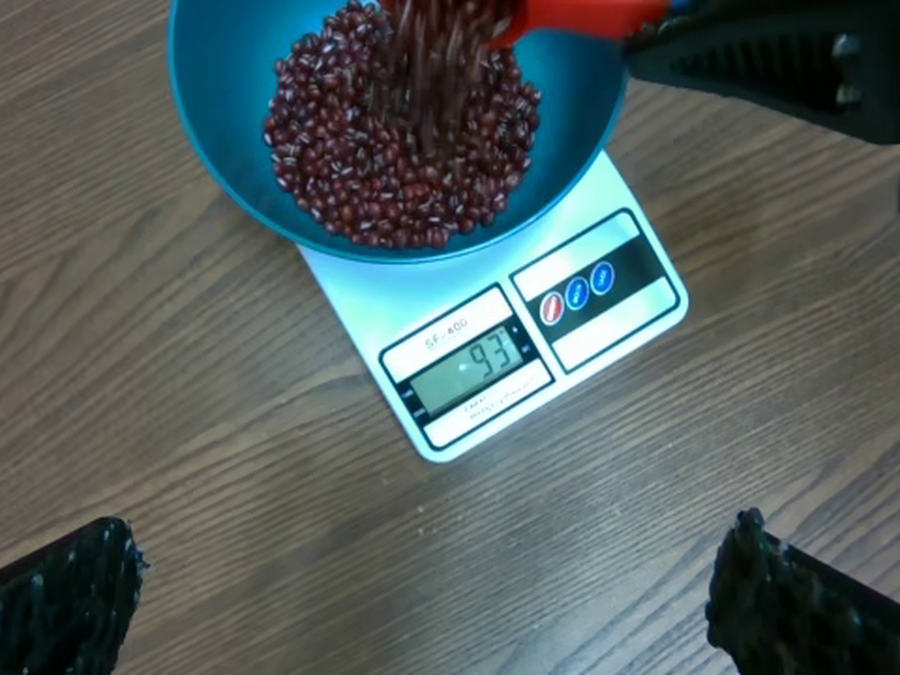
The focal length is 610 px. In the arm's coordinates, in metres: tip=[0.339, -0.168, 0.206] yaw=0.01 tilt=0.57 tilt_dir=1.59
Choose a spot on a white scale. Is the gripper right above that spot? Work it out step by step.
White scale: pixel (490, 327)
Spot straight below the gripper: (433, 458)
Error right in the picture ≈ 0.027 m
Error up in the picture ≈ 0.063 m
Picture right, in the arm's axes = (cos(yaw), sin(yaw)) = (cos(0.01), sin(0.01)) = (1.000, 0.010)
Picture up, in the arm's axes = (-sin(yaw), cos(yaw)) = (-0.010, 1.000)
Move = error right × picture right + error up × picture up = 0.027 × (1.000, 0.010) + 0.063 × (-0.010, 1.000) = (0.026, 0.063) m
Goal = tip + move = (0.339, -0.168) + (0.026, 0.063) = (0.365, -0.105) m
Distance to move = √(0.026² + 0.063²) = 0.068 m
Lined up (within 0.02 m)? 0.068 ≥ 0.02, so no
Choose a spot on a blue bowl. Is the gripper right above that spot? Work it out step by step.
Blue bowl: pixel (235, 36)
Spot straight below the gripper: (433, 458)
Error right in the picture ≈ -0.084 m
Error up in the picture ≈ 0.174 m
Picture right, in the arm's axes = (cos(yaw), sin(yaw)) = (cos(0.01), sin(0.01)) = (1.000, 0.010)
Picture up, in the arm's axes = (-sin(yaw), cos(yaw)) = (-0.010, 1.000)
Move = error right × picture right + error up × picture up = -0.084 × (1.000, 0.010) + 0.174 × (-0.010, 1.000) = (-0.086, 0.173) m
Goal = tip + move = (0.339, -0.168) + (-0.086, 0.173) = (0.253, 0.005) m
Distance to move = √((-0.086)² + 0.173²) = 0.193 m
Lined up (within 0.02 m)? 0.193 ≥ 0.02, so no
